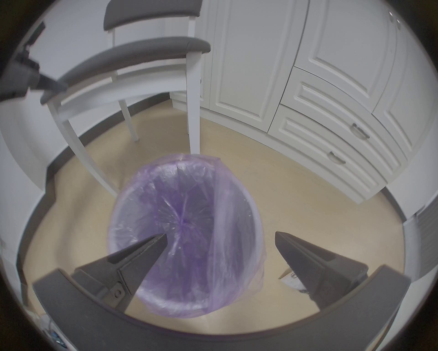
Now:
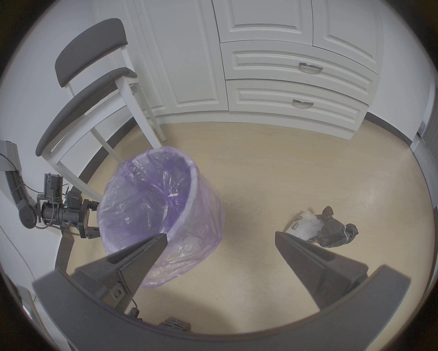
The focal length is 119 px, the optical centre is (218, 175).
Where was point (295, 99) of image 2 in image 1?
[332, 152]
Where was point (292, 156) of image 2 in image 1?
[310, 204]
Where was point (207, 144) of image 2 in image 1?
[234, 159]
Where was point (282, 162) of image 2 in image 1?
[299, 207]
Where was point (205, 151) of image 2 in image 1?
[231, 166]
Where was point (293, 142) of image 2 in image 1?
[313, 190]
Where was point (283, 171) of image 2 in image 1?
[298, 217]
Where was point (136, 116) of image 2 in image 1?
[192, 109]
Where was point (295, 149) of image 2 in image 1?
[314, 198]
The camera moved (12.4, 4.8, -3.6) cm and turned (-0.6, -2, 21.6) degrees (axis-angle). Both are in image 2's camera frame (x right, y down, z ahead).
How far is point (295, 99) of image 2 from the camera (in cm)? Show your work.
Match in image 1: (332, 152)
Lens distortion: too large to triangulate
Estimated depth ≈ 46.1 cm
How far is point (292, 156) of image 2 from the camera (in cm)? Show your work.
Match in image 1: (310, 204)
Lens distortion: too large to triangulate
Estimated depth ≈ 48.1 cm
